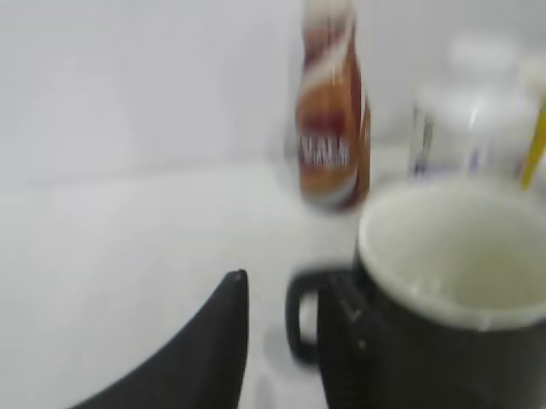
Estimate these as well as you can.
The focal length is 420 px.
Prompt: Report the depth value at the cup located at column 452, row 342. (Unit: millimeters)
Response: It's about 140 mm away.

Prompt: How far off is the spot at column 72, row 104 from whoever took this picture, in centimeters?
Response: It's roughly 36.4 cm from the lens.

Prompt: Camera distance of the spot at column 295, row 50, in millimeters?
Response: Depth: 355 mm.

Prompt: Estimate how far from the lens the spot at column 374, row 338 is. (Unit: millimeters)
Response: Approximately 82 mm.

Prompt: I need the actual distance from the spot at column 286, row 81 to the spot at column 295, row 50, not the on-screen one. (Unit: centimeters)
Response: About 2.7 cm apart.

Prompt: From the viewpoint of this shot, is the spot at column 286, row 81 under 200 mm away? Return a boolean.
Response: False

